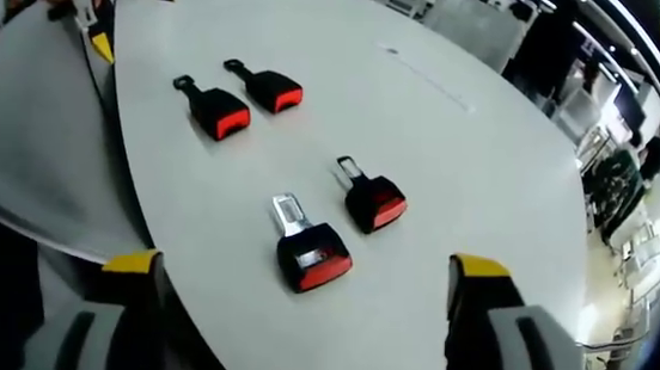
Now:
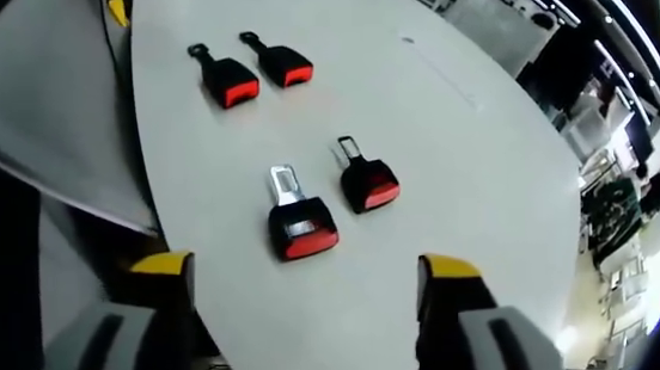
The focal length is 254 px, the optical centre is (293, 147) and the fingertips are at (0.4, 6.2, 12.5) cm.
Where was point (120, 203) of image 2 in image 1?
[118, 248]
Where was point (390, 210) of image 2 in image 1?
[399, 226]
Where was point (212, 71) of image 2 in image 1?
[200, 102]
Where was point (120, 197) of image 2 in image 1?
[117, 242]
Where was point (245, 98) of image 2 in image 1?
[237, 128]
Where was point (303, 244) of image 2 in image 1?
[317, 273]
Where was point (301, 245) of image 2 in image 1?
[315, 274]
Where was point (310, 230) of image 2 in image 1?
[322, 259]
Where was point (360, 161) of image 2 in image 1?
[363, 180]
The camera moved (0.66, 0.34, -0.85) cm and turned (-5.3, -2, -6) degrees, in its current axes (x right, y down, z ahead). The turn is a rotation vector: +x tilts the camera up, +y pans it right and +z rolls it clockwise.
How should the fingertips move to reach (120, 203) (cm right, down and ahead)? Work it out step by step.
Same point in image 1: (118, 248)
Lens distortion: too large to triangulate
Estimated depth ≈ 17.8 cm
Right of the camera ≈ -15.1 cm
Down from the camera ≈ 4.9 cm
Offset = (right, down, depth) - fingertips = (-15.1, 4.9, 17.8) - (0.4, 6.2, 12.5) = (-15.5, -1.3, 5.3) cm
Between the fingers? no
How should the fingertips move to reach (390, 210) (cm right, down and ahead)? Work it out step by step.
Same point in image 1: (399, 226)
Lens distortion: too large to triangulate
Estimated depth ≈ 25.1 cm
Right of the camera ≈ 10.3 cm
Down from the camera ≈ 6.8 cm
Offset = (right, down, depth) - fingertips = (10.3, 6.8, 25.1) - (0.4, 6.2, 12.5) = (9.9, 0.6, 12.6) cm
Between the fingers? no
